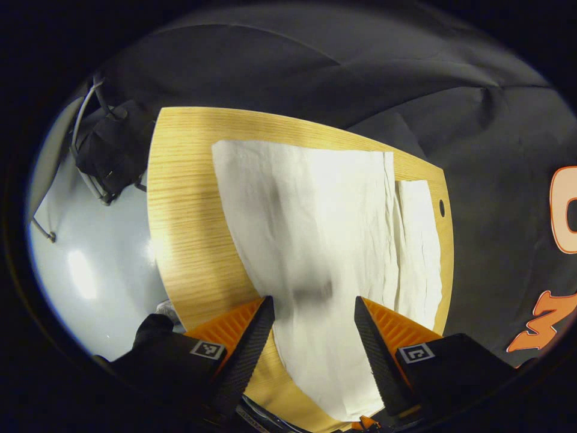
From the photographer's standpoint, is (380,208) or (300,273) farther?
(380,208)

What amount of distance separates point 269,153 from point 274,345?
0.666 ft

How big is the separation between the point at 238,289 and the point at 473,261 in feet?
2.48

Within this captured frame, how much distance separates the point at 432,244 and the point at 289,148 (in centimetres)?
36.8

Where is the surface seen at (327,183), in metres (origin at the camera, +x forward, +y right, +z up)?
(0.189, 0.039, 0.038)

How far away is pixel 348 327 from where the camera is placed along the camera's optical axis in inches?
7.29

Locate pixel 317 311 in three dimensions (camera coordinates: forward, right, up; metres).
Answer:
(0.170, 0.026, -0.108)

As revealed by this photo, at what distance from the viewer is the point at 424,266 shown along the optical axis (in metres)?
0.30

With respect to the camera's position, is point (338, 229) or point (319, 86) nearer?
point (338, 229)

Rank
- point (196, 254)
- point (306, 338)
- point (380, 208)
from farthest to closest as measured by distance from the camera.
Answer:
1. point (380, 208)
2. point (306, 338)
3. point (196, 254)

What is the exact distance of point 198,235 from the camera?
5.11 inches

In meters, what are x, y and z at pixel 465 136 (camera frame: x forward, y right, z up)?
(0.363, 0.544, 0.302)

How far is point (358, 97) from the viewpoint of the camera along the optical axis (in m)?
0.44

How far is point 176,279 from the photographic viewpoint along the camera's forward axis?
0.12 m

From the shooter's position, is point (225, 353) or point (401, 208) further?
point (401, 208)

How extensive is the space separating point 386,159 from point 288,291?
0.24 m

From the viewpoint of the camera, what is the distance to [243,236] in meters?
0.15

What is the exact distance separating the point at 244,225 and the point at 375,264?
0.560ft

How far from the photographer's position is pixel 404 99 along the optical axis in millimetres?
391

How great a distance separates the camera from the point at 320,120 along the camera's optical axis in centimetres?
58.2

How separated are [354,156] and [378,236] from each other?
0.392 ft

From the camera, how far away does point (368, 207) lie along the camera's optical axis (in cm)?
21.8

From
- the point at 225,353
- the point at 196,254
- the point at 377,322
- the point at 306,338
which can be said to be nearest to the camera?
the point at 225,353
